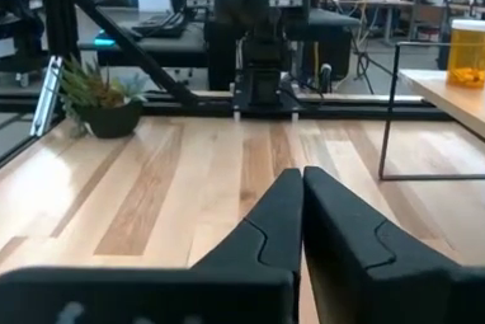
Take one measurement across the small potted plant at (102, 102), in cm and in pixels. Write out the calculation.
Actual size: about 12.3 cm
Endpoints: (63, 90), (142, 114)
Size in pixels = sqrt((142 - 63)^2 + (114 - 90)^2) = 83 px
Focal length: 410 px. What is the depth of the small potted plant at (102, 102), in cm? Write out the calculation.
Distance from the camera = focal length * actual size / size in pixels = 410 * 12.3 / 83 = 60.8 cm
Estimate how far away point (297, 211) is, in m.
0.078
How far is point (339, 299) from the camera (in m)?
0.069
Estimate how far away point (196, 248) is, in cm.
37.6
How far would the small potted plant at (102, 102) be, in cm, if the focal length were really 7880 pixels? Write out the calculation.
Distance from the camera = focal length * actual size / size in pixels = 7880 * 12.3 / 83 = 1167.8 cm
